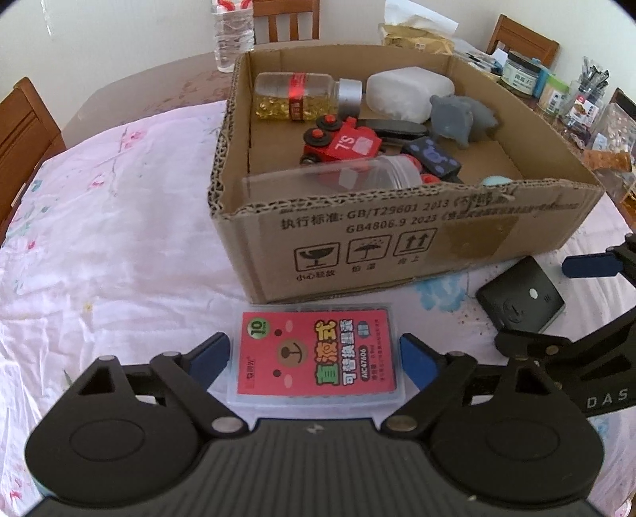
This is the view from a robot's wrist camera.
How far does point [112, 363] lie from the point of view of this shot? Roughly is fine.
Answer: roughly 3 inches
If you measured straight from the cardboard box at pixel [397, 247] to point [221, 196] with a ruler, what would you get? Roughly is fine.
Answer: roughly 3 inches
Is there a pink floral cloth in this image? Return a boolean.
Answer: true
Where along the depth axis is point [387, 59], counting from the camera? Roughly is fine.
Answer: roughly 10 inches
